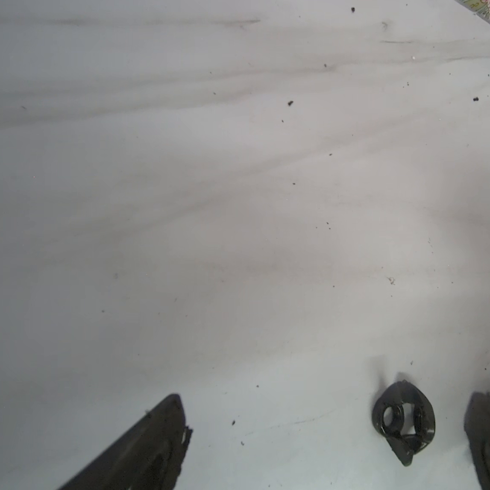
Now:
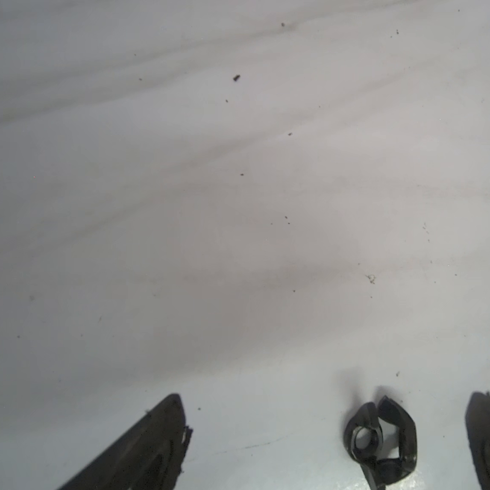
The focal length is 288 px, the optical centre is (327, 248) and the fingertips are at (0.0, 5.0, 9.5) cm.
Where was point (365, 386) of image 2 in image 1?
[388, 372]
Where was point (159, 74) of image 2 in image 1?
[229, 91]
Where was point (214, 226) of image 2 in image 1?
[270, 225]
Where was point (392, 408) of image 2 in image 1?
[412, 389]
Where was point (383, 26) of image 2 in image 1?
[398, 77]
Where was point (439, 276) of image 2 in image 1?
[440, 282]
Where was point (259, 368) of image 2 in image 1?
[306, 352]
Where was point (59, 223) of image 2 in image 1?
[137, 212]
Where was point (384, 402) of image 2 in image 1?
[405, 384]
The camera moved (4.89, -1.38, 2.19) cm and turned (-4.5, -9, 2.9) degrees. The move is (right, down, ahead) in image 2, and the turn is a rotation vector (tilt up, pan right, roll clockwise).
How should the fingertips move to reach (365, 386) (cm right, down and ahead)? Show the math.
Match in image 1: (388, 372)
Lens distortion: small
Without the rotation = (388, 372) rotated by (4.5, 9, -2.9) degrees = (441, 347)
Disparity in x = 441 − 365 = 76 px
Pixels from centre = 441 − 327 = 114 px
Depth = (focal length × move right − pixels from centre × move ahead) / disparity = (288 × 4.89 − 114 × 2.19) / 76 = (1408.32 − 249.66) / 76 = 1158.66 / 76 = 15.2 cm
Right of the camera ≈ 2.0 cm
Down from the camera ≈ 6.9 cm
From the fingertips = (right, down, depth) − fingertips = (2.0, 6.9, 15.2) − (0.0, 5.0, 9.5) = (2.0, 1.9, 5.7) cm
If I closed now, would that point be between the fingertips? no
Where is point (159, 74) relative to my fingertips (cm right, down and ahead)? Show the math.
Match in image 1: (229, 91)
Lens distortion: small
Without the rotation = (229, 91) rotated by (4.5, 9, -2.9) degrees = (266, 72)
Disparity in x = 266 − 159 = 107 px
Pixels from centre = 266 − 327 = -61 px
Depth = (focal length × move right − pixels from centre × move ahead) / disparity = (288 × 4.89 − (-61) × 2.19) / 107 = (1408.32 − (-133.59)) / 107 = 1541.91 / 107 = 14.4 cm
Right of the camera ≈ -8.4 cm
Down from the camera ≈ -8.2 cm
From the fingertips = (right, down, depth) − fingertips = (-8.4, -8.2, 14.4) − (0.0, 5.0, 9.5) = (-8.4, -13.2, 4.9) cm
If I closed now, would that point be between the fingertips? no
